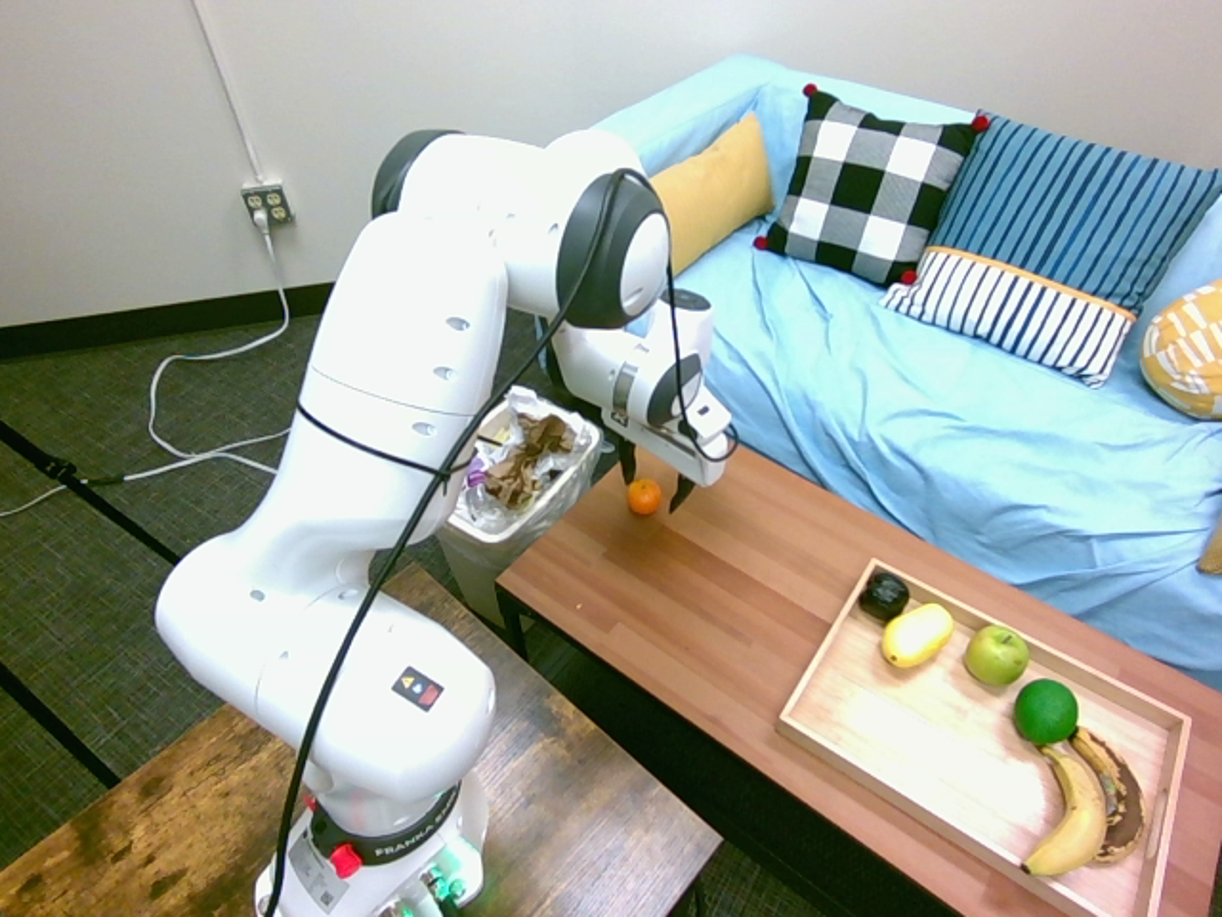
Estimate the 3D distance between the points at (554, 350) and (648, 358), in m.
0.110
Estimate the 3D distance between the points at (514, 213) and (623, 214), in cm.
7.3
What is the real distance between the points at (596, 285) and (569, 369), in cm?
41.7
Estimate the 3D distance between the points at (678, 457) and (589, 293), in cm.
57.9
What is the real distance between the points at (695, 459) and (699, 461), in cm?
0.7
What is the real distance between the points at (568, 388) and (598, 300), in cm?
43.6
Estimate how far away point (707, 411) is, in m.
1.007
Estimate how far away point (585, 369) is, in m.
0.904
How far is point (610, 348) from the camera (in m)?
0.899
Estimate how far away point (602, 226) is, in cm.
48.4
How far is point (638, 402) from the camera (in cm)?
88.9
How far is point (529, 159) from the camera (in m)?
0.515
